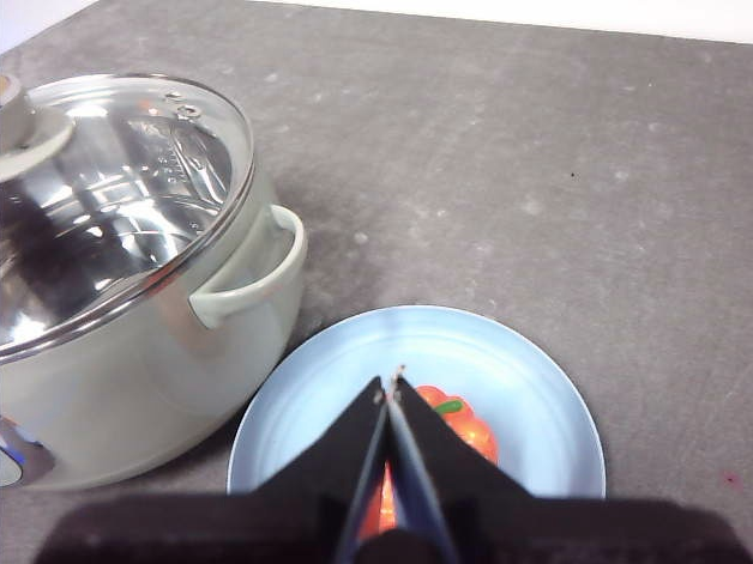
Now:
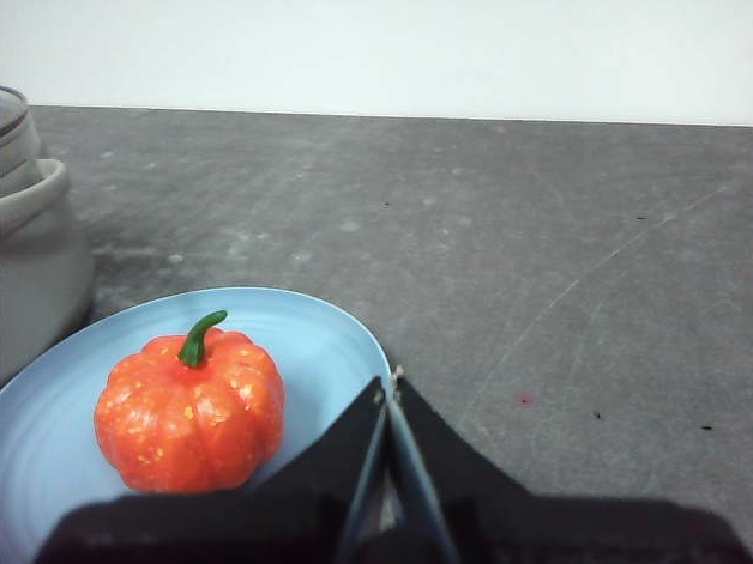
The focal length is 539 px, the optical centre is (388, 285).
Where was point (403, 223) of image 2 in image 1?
[592, 207]
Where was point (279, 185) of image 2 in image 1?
[452, 136]
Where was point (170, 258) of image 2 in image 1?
[356, 237]
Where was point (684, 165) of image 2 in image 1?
out of view
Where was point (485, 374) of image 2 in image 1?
[688, 437]
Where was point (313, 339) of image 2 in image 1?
[509, 371]
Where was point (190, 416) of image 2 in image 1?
hidden
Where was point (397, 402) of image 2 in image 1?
on the gripper
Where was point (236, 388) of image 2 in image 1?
hidden
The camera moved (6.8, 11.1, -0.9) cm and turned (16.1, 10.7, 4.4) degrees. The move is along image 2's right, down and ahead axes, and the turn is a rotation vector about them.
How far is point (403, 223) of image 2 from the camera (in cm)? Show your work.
In image 1: (592, 207)
Lens distortion: small
Corrected for the turn = (592, 207) rotated by (-16.1, -10.7, -4.4) degrees = (482, 349)
Disparity in y = 349 - 223 = 126 px
Pixels from centre = 349 - 285 = 64 px
Depth = (focal length · move down - pixels from centre · move ahead) / disparity = (539 · 11.1 - 64 · (-0.9)) / 126 = (5982.9 - (-57.6)) / 126 = 6040.5 / 126 = 47.9 cm
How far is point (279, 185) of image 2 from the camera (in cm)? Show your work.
In image 1: (452, 136)
Lens distortion: small
Corrected for the turn = (452, 136) rotated by (-16.1, -10.7, -4.4) degrees = (344, 291)
Disparity in y = 291 - 185 = 106 px
Pixels from centre = 291 - 285 = 6 px
Depth = (focal length · move down - pixels from centre · move ahead) / disparity = (539 · 11.1 - 6 · (-0.9)) / 106 = (5982.9 - (-5.4)) / 106 = 5988.3 / 106 = 56.5 cm
